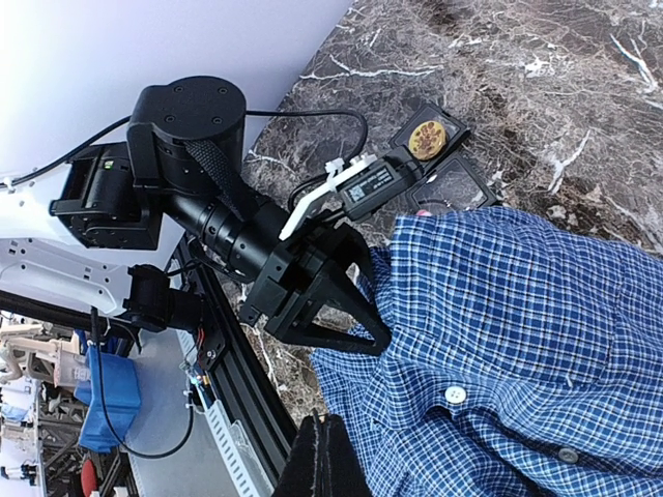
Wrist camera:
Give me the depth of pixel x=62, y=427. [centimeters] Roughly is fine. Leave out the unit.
252
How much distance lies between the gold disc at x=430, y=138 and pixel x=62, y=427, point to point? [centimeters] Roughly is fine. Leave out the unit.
391
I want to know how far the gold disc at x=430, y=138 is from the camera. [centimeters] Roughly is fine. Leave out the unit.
33
